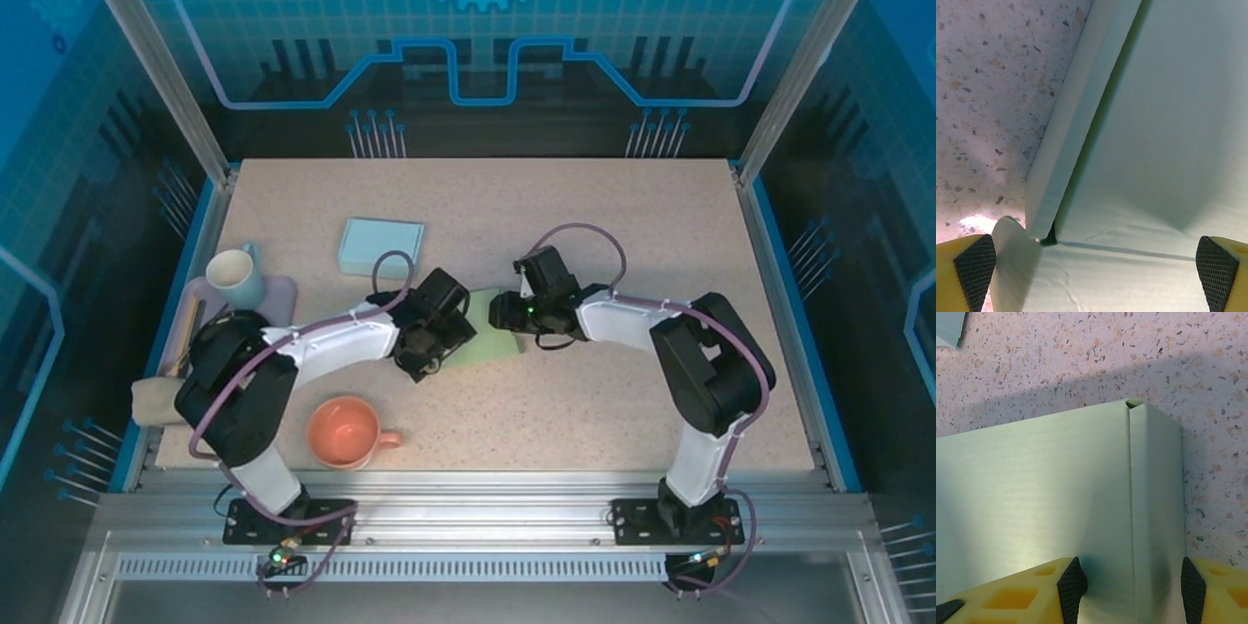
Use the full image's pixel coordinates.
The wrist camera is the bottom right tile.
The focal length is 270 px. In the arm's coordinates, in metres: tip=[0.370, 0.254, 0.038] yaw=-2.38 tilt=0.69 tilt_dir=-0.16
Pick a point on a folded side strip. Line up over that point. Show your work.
Folded side strip: at (1156, 509)
Going straight down, the gripper lands at: (1131, 571)
Gap right in the image ≈ 0.011 m
Gap up in the image ≈ 0.021 m
Image right, in the arm's axes = (cos(yaw), sin(yaw)) = (cos(-2.38), sin(-2.38)) = (-0.724, -0.690)
Image up, in the arm's axes = (-sin(yaw), cos(yaw)) = (0.690, -0.724)
Move = gap right × image right + gap up × image up = 0.011 × (-0.724, -0.690) + 0.021 × (0.690, -0.724) = (0.007, -0.023) m
Target = tip + move = (0.370, 0.254) + (0.007, -0.023) = (0.377, 0.231) m
Length of the move = √(0.007² + (-0.023)²) = 0.024 m
Lined up before moving (within 0.02 m)? 0.024 ≥ 0.02, so no
